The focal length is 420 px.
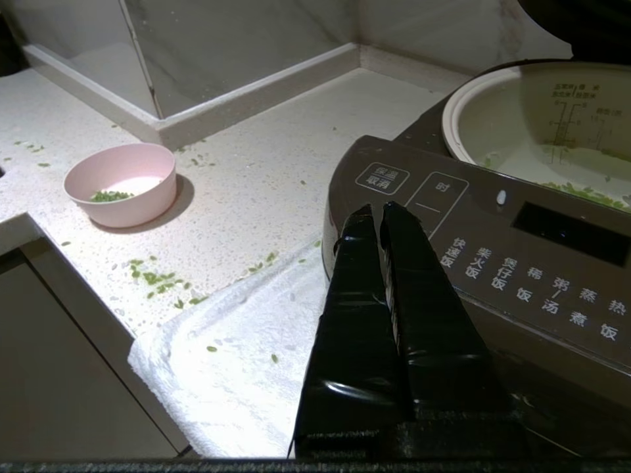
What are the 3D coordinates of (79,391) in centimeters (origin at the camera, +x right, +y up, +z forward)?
(-38.8, -25.6, 72.2)

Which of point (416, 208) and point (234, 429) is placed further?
point (234, 429)

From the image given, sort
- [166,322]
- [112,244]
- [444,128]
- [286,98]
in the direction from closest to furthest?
1. [444,128]
2. [166,322]
3. [112,244]
4. [286,98]

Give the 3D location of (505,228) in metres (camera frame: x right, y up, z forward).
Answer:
(0.076, 0.003, 0.163)

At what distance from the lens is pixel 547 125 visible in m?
0.367

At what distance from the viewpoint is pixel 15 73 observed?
0.841 meters

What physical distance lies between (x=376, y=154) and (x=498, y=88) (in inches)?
7.33

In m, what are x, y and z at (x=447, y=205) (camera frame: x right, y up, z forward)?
(0.057, 0.013, 0.177)

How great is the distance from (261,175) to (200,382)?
0.946 ft

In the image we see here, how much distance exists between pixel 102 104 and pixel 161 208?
29.7 cm

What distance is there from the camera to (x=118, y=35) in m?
0.537

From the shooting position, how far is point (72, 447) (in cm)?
76.9

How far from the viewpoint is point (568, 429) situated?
5.15 inches

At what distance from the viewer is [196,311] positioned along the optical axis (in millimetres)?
386

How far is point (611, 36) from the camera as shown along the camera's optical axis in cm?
32.2

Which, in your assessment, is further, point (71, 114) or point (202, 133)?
point (71, 114)

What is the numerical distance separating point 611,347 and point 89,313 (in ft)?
2.265

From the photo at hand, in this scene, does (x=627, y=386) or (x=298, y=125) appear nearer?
(x=627, y=386)

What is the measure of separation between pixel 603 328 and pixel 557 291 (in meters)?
0.018

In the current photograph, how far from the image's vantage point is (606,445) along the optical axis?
12.4 centimetres

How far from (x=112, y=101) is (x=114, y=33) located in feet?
0.421

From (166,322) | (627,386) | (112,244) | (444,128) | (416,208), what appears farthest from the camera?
(112,244)

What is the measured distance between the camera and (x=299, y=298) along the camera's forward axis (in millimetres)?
387
